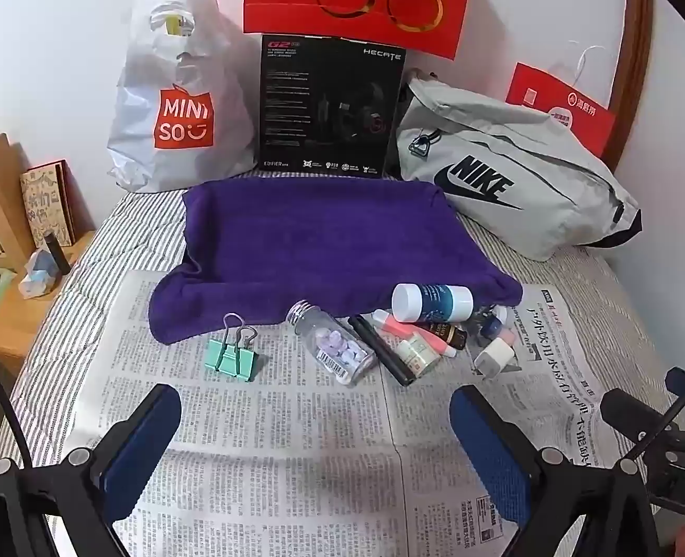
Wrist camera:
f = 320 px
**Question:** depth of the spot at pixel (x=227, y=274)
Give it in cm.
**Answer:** 32.4 cm.

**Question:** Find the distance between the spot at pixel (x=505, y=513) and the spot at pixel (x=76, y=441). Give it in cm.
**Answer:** 29.2 cm.

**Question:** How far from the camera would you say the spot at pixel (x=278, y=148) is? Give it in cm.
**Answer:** 48.2 cm.

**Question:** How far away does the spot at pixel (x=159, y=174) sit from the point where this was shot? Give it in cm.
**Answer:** 40.5 cm.

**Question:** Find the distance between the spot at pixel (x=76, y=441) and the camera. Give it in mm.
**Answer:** 170 mm.

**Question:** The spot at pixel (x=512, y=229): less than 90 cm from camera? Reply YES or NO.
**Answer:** YES.

